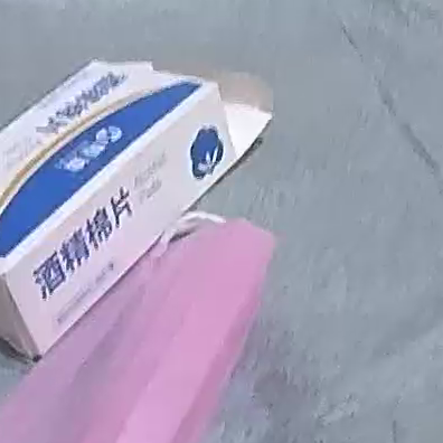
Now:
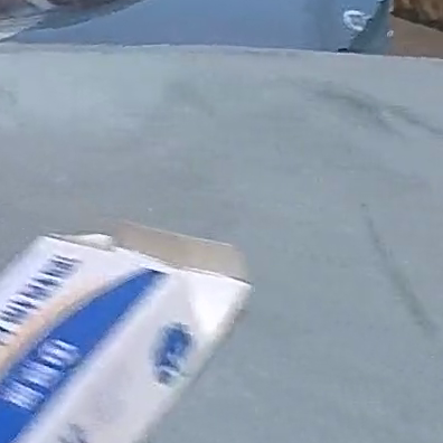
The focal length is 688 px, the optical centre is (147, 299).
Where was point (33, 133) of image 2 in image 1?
[80, 8]
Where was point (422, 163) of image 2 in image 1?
[435, 48]
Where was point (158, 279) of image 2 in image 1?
[197, 88]
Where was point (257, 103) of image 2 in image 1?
out of view
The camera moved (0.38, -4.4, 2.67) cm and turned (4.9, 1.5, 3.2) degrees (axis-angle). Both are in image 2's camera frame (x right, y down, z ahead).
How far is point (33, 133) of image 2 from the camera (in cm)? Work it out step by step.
In image 1: (80, 8)
Lens distortion: too large to triangulate
Estimated depth: about 34.7 cm
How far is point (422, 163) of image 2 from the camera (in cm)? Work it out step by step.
In image 1: (435, 48)
Lens distortion: too large to triangulate
Estimated depth: about 28.8 cm
